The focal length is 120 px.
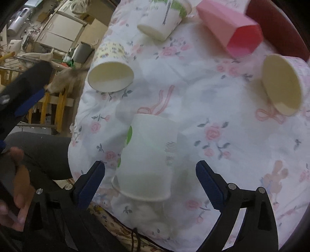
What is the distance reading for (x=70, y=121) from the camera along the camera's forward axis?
46.98 inches

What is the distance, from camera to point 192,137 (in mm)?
138

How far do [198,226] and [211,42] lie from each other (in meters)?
0.26

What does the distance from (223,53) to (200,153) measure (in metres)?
0.14

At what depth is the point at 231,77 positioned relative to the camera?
0.375 feet

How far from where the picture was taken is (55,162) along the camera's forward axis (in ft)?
0.74

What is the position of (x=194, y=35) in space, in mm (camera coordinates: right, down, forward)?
(68, -144, 133)

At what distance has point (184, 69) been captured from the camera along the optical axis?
14.2cm

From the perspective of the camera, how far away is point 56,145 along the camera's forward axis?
245mm

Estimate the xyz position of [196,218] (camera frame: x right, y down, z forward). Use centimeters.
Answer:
(6.4, 12.1, 12.0)

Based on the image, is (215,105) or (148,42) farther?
(148,42)

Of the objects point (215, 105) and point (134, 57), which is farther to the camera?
point (134, 57)

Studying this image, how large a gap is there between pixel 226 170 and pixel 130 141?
0.12 m

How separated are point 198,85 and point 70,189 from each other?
0.556ft

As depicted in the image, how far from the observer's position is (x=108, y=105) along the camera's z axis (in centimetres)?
20.3

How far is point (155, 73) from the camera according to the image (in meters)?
0.16

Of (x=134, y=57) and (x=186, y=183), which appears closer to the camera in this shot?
(x=186, y=183)
